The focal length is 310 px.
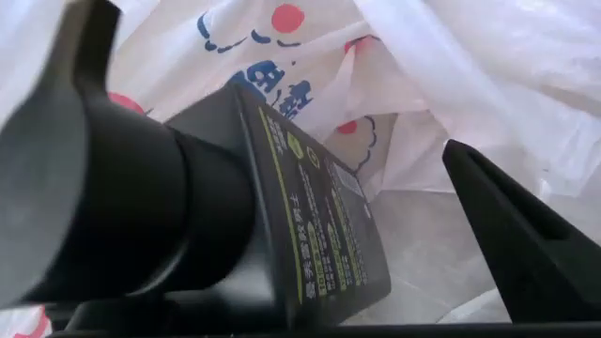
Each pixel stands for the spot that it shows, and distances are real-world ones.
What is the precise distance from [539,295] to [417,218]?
0.089 m

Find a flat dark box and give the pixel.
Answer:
(310, 216)

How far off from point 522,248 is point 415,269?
3.28 inches

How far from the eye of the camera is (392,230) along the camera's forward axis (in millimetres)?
161

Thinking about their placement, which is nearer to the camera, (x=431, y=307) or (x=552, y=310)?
(x=552, y=310)

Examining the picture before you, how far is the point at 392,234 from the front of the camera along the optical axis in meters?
0.160

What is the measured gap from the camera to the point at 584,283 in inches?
2.43

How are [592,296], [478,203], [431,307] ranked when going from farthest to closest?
[431,307] > [478,203] > [592,296]

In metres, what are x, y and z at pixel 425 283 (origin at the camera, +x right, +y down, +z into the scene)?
(0.063, 0.056, 0.150)

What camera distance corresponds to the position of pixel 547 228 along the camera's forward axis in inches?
2.96

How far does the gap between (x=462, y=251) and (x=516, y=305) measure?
7.6 cm

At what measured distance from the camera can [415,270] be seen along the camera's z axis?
0.152m

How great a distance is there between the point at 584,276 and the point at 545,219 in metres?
0.017

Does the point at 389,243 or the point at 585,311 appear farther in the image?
the point at 389,243

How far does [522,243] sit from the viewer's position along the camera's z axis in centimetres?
7.4

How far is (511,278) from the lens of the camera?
0.079 m

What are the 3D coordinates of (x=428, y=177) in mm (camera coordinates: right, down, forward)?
(71, 5, 165)

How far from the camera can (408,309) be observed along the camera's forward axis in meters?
0.150
